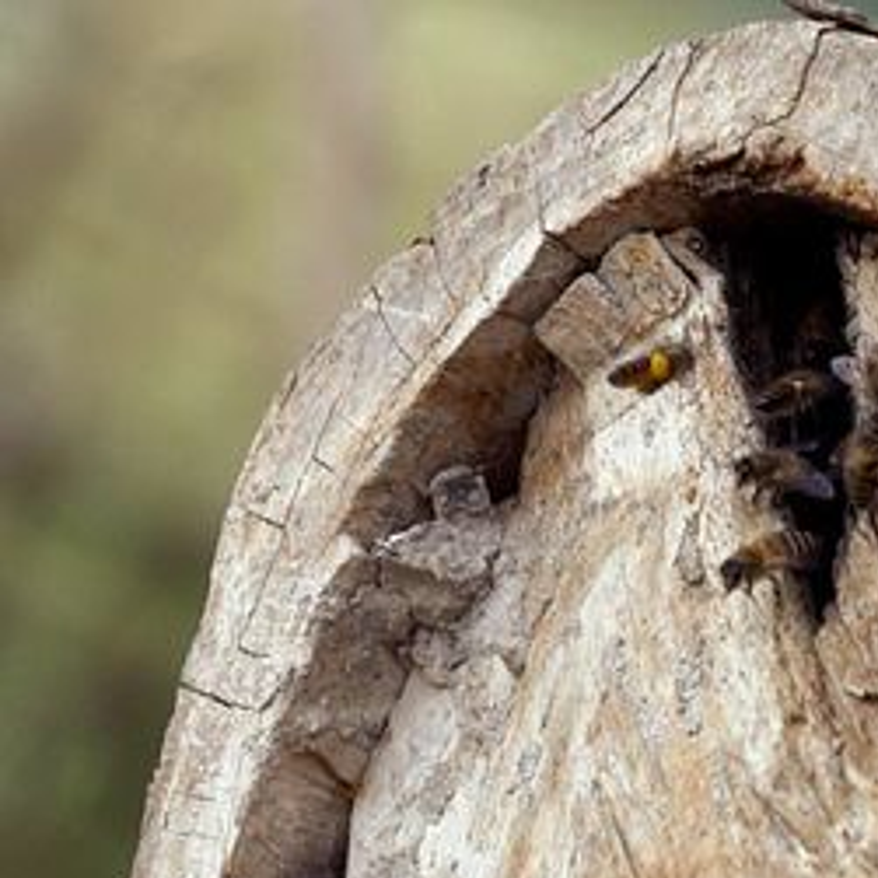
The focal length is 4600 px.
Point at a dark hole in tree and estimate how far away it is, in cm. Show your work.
Pixel: (788, 341)
Edges: (767, 201), (830, 603)
Span in the image = sqrt((830 - 767)^2 + (603 - 201)^2) = 407 px
Physical span ≈ 6.6 cm
Depth = focal length * physical span / span in the image = 4600 * 6.6 / 407 = 74.6 cm
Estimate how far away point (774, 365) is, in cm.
73.9
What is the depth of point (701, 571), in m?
0.728
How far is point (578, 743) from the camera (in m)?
0.749
